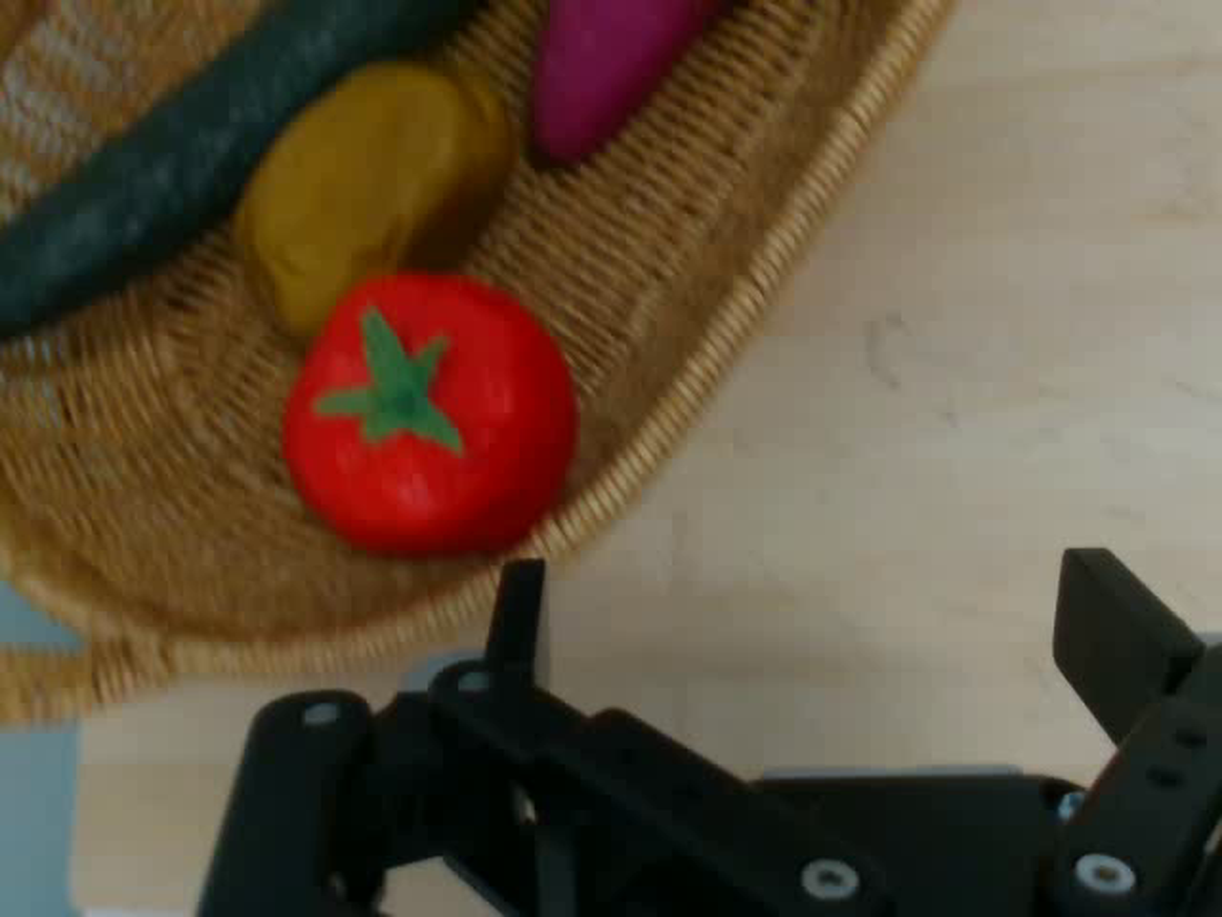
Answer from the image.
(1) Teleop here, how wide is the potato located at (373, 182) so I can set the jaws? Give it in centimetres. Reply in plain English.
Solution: The potato located at (373, 182) measures 4.6 cm across.
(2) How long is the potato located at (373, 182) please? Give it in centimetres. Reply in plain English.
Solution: The physical length of the potato located at (373, 182) comes to roughly 8.0 cm.
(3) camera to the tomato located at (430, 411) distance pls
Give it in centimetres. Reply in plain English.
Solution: From the lens, the tomato located at (430, 411) is about 27.6 cm away.
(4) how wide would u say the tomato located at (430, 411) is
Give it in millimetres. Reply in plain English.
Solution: The tomato located at (430, 411) is roughly 72 mm across.
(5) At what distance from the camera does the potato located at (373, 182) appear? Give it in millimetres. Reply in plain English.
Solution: The depth of the potato located at (373, 182) is 299 mm.
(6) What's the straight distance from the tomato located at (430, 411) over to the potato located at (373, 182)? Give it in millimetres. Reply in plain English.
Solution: The straight-line distance between the tomato located at (430, 411) and the potato located at (373, 182) is 66 mm.
